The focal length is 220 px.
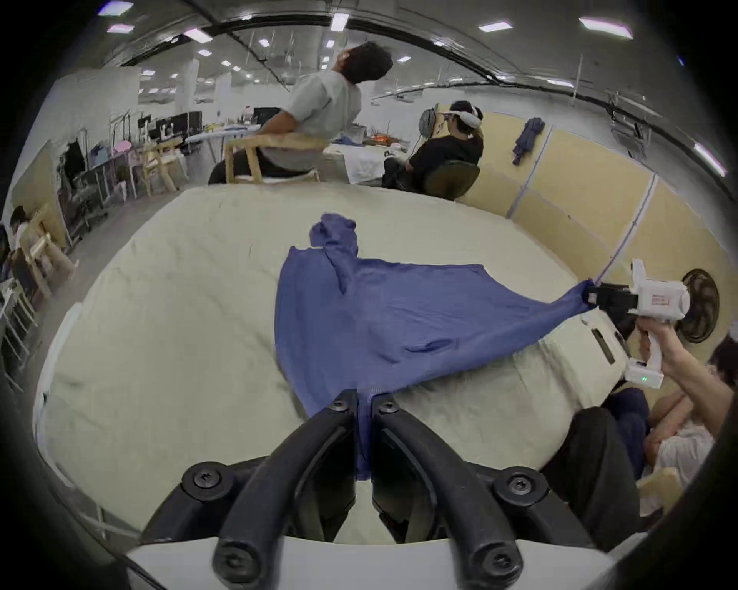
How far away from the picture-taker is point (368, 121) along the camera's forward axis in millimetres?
5070

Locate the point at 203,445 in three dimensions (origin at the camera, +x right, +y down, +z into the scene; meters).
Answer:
(-0.203, 0.184, 0.175)

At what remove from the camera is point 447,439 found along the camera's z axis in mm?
247

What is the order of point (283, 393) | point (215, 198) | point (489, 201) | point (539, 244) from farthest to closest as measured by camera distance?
point (489, 201)
point (539, 244)
point (215, 198)
point (283, 393)

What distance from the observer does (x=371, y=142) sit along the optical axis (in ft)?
17.336

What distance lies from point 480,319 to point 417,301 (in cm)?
12.9

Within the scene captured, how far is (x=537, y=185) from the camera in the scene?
1.304 m

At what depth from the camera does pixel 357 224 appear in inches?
24.91

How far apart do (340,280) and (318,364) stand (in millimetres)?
175

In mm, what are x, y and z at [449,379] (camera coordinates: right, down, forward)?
(128, 133, 318)

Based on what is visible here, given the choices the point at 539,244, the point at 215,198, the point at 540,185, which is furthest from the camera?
the point at 540,185

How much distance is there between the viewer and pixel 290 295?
35.3 cm

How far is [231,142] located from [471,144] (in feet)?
4.592

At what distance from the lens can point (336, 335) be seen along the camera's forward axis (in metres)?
0.313

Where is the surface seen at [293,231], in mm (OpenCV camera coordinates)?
(-200, -172, 540)

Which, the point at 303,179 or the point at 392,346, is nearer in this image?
the point at 392,346

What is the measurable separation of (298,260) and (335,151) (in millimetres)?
1769

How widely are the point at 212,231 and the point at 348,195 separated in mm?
530

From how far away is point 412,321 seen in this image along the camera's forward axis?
0.351m

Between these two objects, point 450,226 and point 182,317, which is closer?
point 182,317

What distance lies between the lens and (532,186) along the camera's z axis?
135.3cm

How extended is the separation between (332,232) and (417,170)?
1153 millimetres

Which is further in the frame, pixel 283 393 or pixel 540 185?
pixel 540 185
